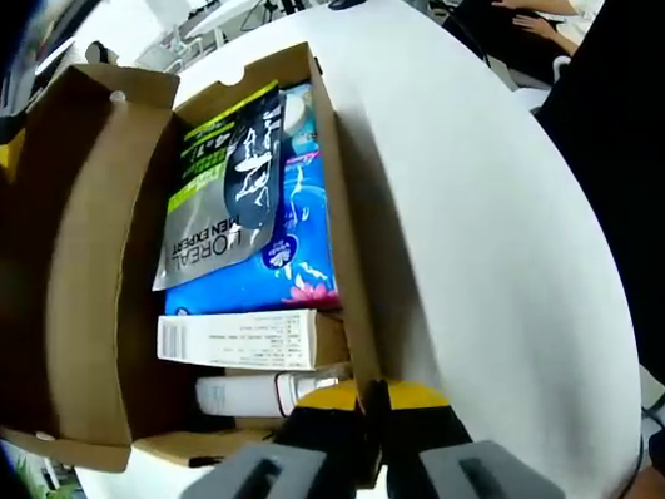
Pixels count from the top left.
Prompt: Figure out whether point (470, 196) or point (187, 350) is nearer the camera.
Response: point (187, 350)

Prompt: Looking at this photo, what's the depth of point (458, 54) (cm)?
Response: 25.2 cm

Prompt: How far back is point (371, 133) relative to point (278, 198), as seen by the camera (cm)?
Response: 8.2 cm

Prompt: Please give distance of point (470, 196) from point (382, 191). I need it in cm.
Response: 7.0 cm

Prompt: What's the depth to point (283, 434) (cm)?
Response: 6.6 cm

